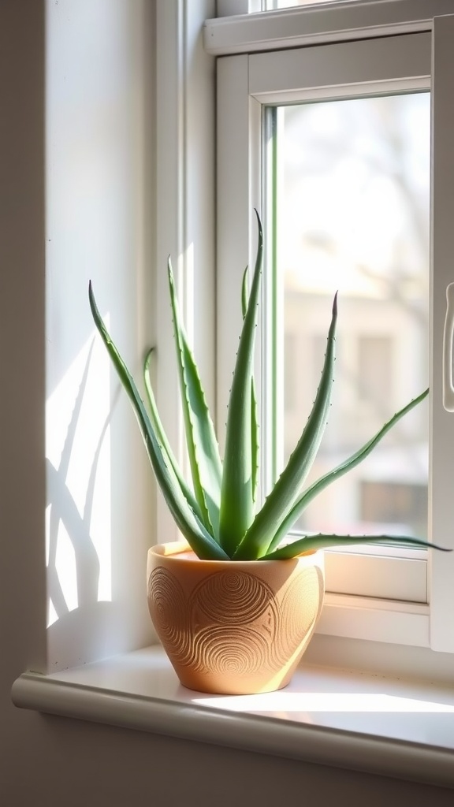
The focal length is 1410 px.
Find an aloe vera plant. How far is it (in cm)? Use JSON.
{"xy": [236, 473], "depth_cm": 127.9}
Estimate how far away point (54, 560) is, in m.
1.31
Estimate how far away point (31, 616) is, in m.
1.32
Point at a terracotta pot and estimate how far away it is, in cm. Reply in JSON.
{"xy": [232, 616], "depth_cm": 124.5}
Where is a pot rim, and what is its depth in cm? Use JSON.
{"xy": [184, 549], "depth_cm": 136.6}
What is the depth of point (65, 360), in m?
1.32
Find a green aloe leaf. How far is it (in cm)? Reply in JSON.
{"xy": [240, 426], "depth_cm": 127.1}
